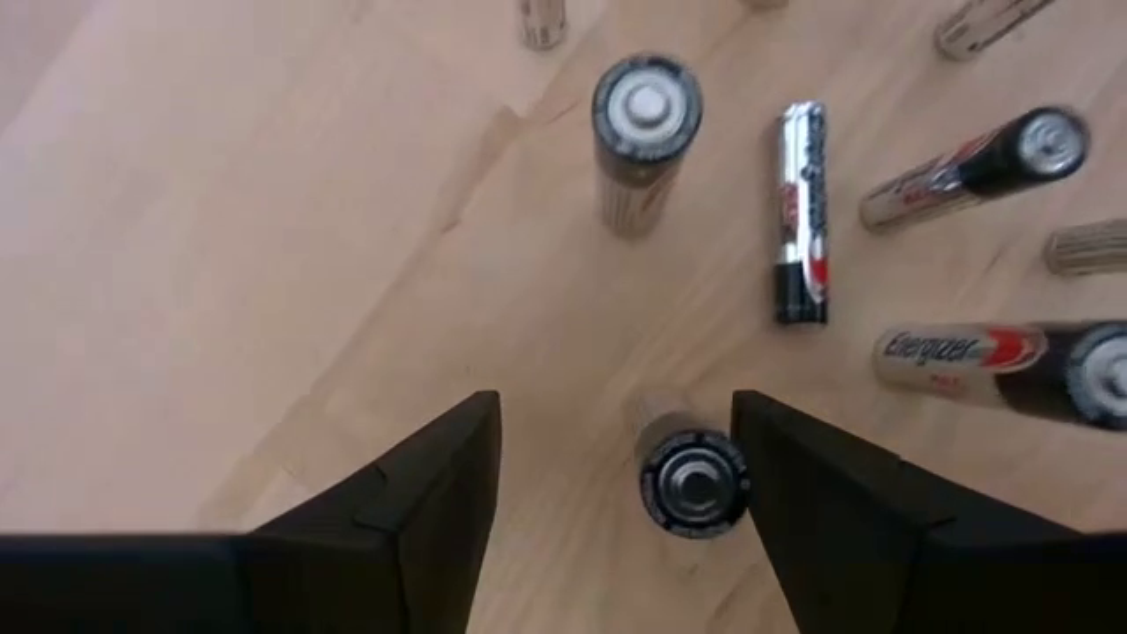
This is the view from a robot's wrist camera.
Looking from the camera, where would a wedge on the dark battery @ (803, 249) stop it from drifting sideways into the black-and-copper battery @ (1031, 152), left or right? Return JSON. Answer: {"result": "right"}
Which side of the dark battery @ (803, 249) is the midpoint between the dark battery @ (803, 249) and the black-and-copper battery @ (1031, 152), left or right? Return JSON. Answer: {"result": "right"}
